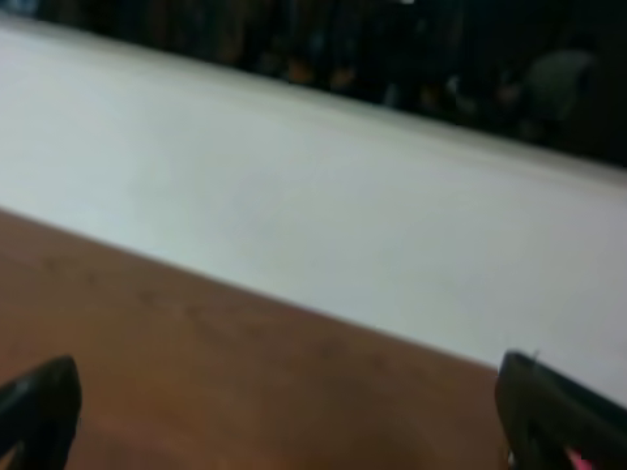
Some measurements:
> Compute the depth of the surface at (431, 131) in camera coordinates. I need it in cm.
62.6 cm
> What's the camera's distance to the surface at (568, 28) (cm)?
62.8 cm
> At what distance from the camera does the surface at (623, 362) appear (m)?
0.736 m
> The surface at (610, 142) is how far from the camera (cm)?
66.4 cm
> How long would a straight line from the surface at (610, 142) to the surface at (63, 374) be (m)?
0.782 m
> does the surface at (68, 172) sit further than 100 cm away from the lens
no
